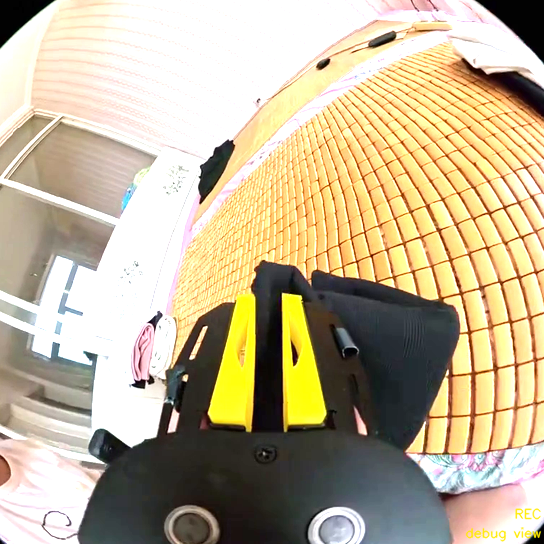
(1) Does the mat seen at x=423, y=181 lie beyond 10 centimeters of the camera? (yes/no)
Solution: yes
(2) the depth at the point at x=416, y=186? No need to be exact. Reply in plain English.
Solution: The z-distance from the camera to the point at x=416, y=186 is 23 centimeters.
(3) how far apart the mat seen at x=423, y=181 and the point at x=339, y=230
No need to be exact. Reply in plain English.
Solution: The point at x=339, y=230 lies at a distance from the mat seen at x=423, y=181 of about 15 centimeters.
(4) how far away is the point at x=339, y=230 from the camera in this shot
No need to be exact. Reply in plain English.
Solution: Relative to the camera, the point at x=339, y=230 sits at a depth of 31 centimeters.
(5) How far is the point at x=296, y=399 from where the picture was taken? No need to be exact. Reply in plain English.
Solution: The point at x=296, y=399 lies at roughly 6 centimeters from the camera.
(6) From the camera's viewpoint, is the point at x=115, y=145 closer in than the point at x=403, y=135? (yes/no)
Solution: no
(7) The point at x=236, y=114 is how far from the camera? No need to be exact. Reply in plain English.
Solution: The scene depth at the point at x=236, y=114 is 137 centimeters.
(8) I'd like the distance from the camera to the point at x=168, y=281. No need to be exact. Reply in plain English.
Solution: The distance between the lens and the point at x=168, y=281 is 124 centimeters.
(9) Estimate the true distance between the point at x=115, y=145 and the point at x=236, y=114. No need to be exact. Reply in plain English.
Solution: The point at x=236, y=114 lies at a distance from the point at x=115, y=145 of about 114 centimeters.
